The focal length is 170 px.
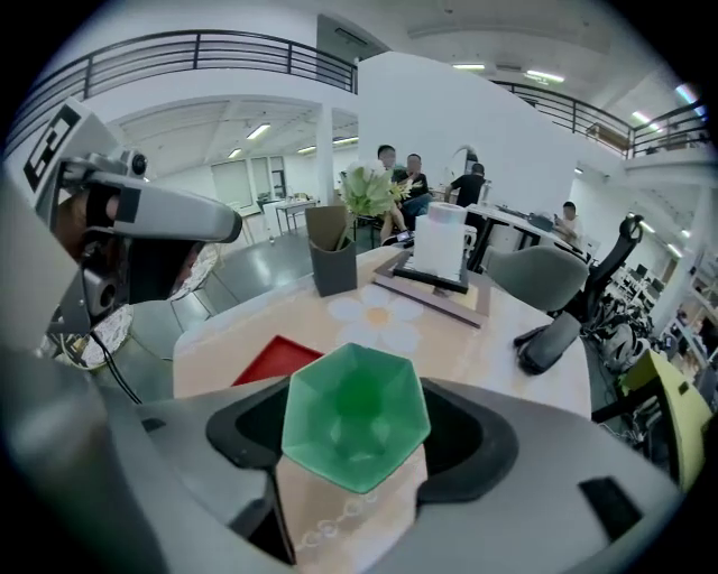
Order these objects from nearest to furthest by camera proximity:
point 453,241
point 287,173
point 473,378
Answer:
point 473,378 < point 453,241 < point 287,173

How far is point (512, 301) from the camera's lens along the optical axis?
0.318 m

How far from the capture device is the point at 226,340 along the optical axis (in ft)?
0.773

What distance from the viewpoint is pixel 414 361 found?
0.719 feet

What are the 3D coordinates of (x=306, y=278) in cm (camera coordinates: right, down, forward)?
(-12.3, -3.3, 38.8)

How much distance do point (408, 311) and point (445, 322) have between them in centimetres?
6.9

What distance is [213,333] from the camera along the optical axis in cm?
24.4

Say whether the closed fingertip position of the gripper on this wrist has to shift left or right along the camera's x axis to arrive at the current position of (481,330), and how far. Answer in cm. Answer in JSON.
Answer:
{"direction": "right", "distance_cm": 22.5}

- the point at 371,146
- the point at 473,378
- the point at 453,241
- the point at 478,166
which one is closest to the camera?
the point at 473,378

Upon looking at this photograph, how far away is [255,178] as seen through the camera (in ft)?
12.748

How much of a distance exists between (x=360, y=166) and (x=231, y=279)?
2.005m

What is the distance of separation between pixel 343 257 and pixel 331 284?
0.191ft

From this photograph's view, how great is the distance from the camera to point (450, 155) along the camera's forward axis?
2004 millimetres

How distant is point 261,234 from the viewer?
2897 millimetres

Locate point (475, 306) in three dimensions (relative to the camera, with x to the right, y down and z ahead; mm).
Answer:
(204, 25, 264)

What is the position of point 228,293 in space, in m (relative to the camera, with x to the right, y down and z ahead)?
(-1.329, 0.005, 1.471)

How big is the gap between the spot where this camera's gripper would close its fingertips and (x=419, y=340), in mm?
176

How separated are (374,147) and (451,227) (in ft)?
11.076

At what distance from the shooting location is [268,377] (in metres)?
0.189

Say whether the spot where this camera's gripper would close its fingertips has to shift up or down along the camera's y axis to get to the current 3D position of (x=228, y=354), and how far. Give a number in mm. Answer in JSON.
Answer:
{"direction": "down", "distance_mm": 43}

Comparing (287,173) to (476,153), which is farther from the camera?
(287,173)

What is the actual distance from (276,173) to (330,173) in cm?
267.3

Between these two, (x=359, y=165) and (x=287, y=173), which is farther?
(x=287, y=173)

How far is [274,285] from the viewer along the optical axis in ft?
5.082

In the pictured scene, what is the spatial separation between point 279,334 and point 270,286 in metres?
1.486

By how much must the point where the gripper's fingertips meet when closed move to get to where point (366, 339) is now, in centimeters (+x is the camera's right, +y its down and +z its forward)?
(1.8, 1.8, 14.5)

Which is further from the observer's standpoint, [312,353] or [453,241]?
[453,241]
